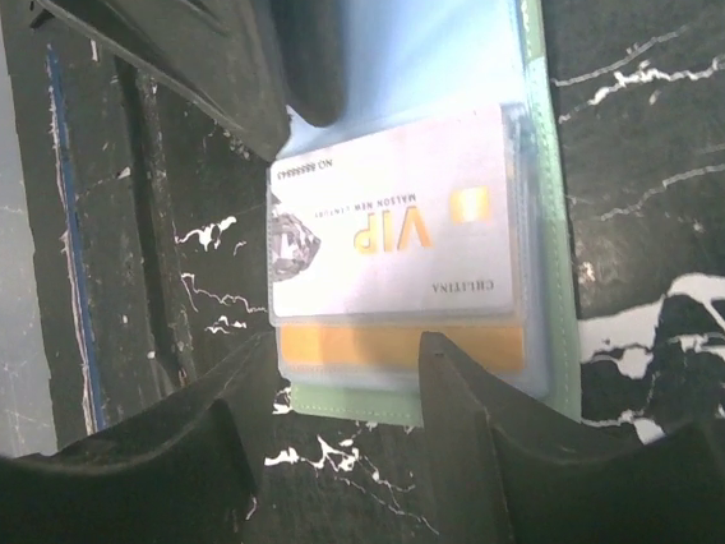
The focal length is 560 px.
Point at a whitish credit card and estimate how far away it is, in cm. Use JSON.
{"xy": [388, 202], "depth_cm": 16.4}
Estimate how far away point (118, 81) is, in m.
0.290
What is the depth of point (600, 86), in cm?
14.1
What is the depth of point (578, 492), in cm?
4.6
